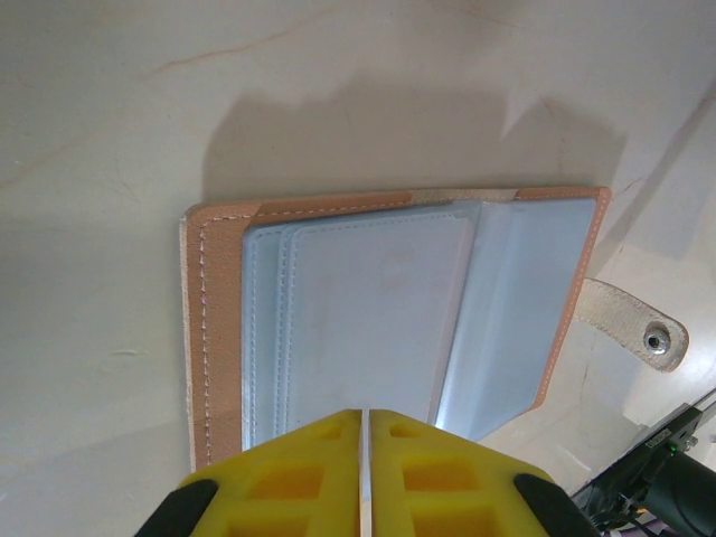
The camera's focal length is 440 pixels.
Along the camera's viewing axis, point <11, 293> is 76 millimetres out.
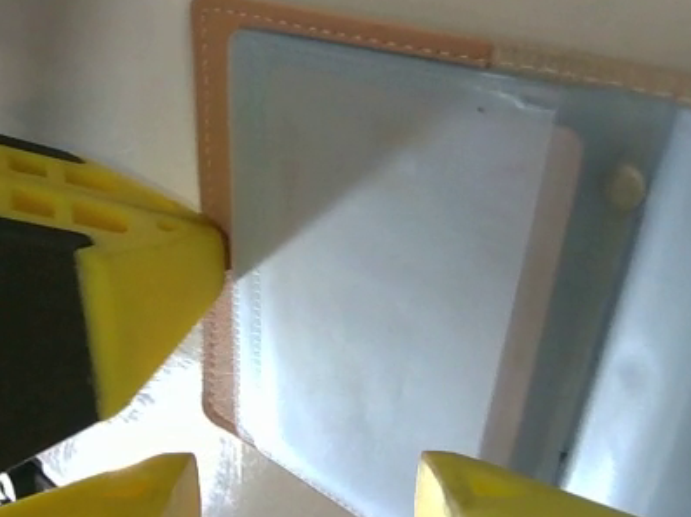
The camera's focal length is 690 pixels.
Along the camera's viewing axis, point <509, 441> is 119 millimetres out.
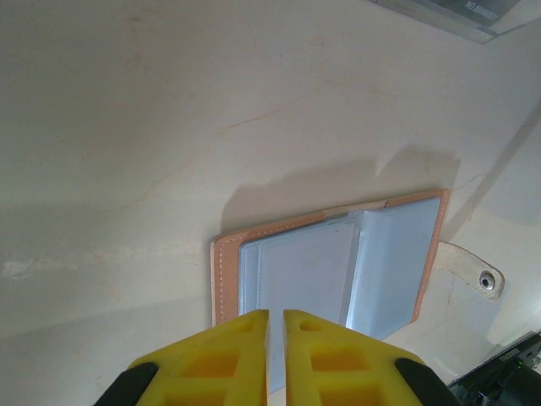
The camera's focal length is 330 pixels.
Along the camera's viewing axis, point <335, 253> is 169 millimetres out.
